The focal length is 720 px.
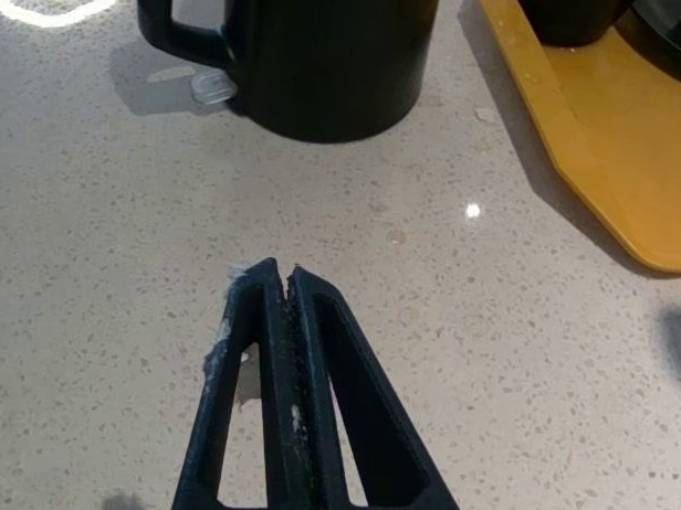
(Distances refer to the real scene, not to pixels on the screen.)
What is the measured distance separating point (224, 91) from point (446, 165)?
0.497 ft

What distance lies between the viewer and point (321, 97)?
448mm

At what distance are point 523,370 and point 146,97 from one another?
0.988 feet

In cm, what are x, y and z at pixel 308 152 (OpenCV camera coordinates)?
(-2.2, -6.6, 47.5)

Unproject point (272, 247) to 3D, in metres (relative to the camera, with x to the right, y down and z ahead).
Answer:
(-0.042, -0.004, 0.427)

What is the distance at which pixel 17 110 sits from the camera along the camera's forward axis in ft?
1.533

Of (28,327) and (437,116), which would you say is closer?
(28,327)

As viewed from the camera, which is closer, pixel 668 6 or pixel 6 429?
pixel 6 429

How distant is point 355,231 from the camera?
1.450 feet

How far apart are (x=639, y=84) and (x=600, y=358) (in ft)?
0.760

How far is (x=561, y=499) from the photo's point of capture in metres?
0.365

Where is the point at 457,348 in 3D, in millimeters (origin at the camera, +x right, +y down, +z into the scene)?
(63, 52, 405)

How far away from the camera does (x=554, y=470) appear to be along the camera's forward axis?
14.68 inches

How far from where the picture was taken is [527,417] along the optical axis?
38.7 cm

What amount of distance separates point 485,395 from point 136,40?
0.350m

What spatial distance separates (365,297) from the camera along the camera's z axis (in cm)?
41.5

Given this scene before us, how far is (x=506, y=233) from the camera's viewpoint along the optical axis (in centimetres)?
45.5

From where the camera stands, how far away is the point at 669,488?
1.234 feet

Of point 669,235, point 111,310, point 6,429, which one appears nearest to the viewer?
point 6,429

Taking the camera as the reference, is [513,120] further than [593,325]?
Yes

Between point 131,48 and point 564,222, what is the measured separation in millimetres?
320

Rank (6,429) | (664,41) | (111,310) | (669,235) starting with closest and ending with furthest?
1. (6,429)
2. (111,310)
3. (669,235)
4. (664,41)

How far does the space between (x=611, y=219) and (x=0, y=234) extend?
0.363 meters
